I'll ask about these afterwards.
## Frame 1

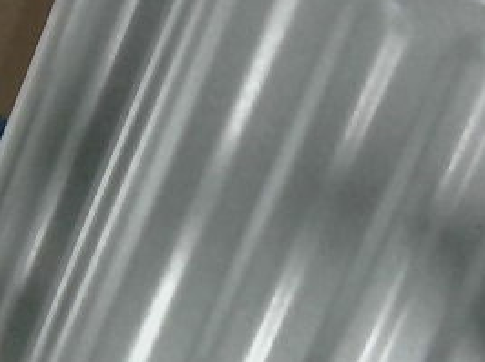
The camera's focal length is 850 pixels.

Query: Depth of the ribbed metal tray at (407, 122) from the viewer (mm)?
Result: 151
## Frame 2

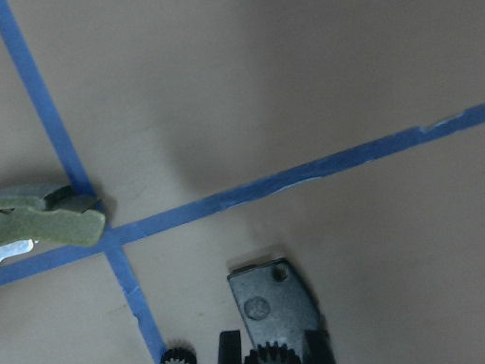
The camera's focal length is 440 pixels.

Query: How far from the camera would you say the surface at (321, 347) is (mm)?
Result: 141
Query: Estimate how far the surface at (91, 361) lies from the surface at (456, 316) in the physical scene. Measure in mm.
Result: 210
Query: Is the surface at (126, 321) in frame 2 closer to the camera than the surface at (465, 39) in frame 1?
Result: No
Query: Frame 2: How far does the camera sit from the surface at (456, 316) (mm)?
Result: 248
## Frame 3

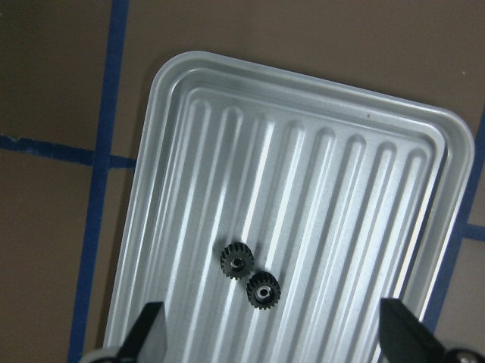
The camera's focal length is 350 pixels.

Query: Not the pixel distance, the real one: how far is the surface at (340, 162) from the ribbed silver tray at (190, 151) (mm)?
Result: 96
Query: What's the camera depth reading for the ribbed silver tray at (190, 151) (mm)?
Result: 223
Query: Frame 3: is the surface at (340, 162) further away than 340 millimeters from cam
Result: No
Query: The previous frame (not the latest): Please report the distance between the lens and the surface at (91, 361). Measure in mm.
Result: 250
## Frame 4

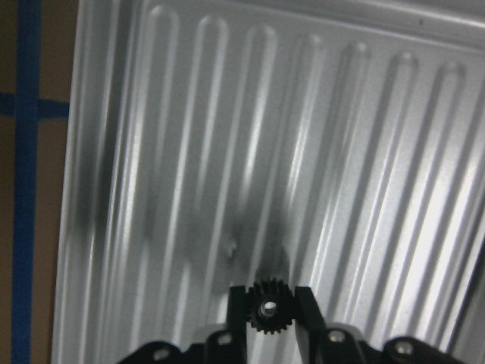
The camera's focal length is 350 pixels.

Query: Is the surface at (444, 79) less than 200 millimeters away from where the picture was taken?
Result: Yes
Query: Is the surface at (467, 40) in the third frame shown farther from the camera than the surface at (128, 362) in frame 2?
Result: No
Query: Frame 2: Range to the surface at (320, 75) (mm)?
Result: 223
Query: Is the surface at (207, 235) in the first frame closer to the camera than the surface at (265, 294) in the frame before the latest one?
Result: Yes
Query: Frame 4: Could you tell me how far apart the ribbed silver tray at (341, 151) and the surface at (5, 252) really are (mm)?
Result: 163
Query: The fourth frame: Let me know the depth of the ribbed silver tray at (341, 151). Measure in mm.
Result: 155
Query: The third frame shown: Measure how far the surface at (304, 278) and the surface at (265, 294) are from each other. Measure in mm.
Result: 29
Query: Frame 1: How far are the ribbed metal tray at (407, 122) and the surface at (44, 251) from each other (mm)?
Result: 69
